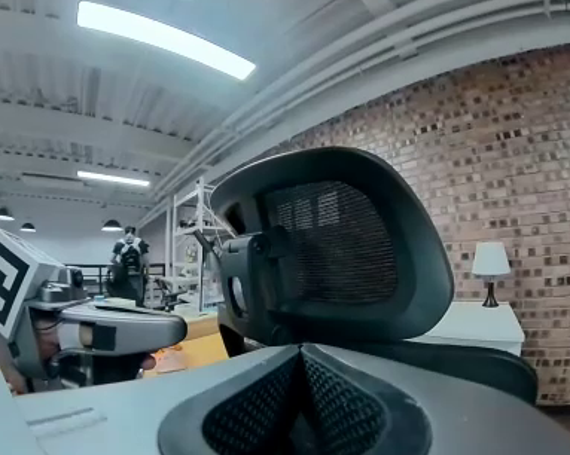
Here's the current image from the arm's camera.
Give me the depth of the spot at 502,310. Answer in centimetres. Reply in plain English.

The spot at 502,310 is at a depth of 81.4 centimetres.

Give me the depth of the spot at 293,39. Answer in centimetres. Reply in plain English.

The spot at 293,39 is at a depth of 162.4 centimetres.

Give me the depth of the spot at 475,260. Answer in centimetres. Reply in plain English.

The spot at 475,260 is at a depth of 97.6 centimetres.

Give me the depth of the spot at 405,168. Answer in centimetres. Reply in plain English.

The spot at 405,168 is at a depth of 143.3 centimetres.

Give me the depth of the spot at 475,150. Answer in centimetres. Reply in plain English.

The spot at 475,150 is at a depth of 109.1 centimetres.

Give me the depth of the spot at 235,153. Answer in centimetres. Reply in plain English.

The spot at 235,153 is at a depth of 311.2 centimetres.

